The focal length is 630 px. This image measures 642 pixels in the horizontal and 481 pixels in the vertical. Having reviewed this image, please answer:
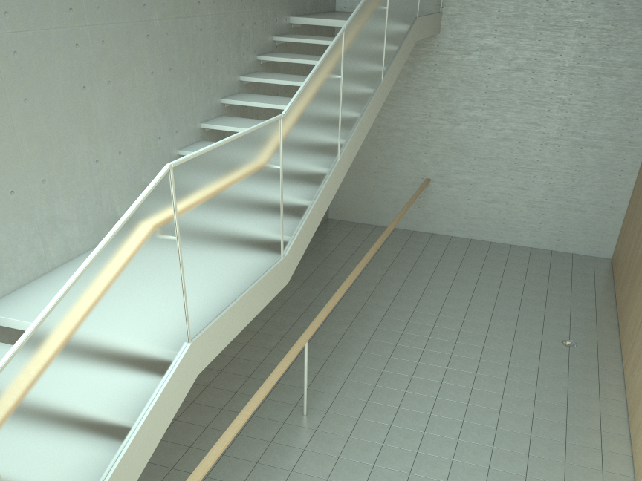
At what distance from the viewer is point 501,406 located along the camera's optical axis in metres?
6.15

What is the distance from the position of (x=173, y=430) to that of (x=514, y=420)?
327 cm

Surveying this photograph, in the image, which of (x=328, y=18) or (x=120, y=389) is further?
(x=328, y=18)

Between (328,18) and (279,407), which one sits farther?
(328,18)

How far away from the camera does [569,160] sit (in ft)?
33.1

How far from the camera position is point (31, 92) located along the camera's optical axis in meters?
4.75

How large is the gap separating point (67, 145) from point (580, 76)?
24.1 ft

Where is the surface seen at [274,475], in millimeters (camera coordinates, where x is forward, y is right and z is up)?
(5041, -403, -1923)

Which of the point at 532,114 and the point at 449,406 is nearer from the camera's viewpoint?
the point at 449,406

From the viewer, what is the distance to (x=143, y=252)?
3293 mm

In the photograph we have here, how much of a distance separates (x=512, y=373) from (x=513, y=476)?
1.82 metres

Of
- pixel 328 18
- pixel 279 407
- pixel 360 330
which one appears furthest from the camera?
pixel 328 18

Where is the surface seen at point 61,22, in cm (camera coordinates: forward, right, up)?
(501, -177, 141)

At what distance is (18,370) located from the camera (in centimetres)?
248

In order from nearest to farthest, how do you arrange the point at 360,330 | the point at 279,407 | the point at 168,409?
the point at 168,409, the point at 279,407, the point at 360,330

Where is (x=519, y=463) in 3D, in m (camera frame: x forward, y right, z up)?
(5.28, 1.77, -1.91)

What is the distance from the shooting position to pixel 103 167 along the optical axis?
18.1ft

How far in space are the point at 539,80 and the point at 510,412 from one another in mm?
5567

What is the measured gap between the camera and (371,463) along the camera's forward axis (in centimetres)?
523

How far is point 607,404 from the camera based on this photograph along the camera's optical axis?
624 centimetres

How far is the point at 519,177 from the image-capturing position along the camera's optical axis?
10373 millimetres

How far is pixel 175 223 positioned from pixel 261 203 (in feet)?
3.81

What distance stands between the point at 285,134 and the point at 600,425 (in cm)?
397
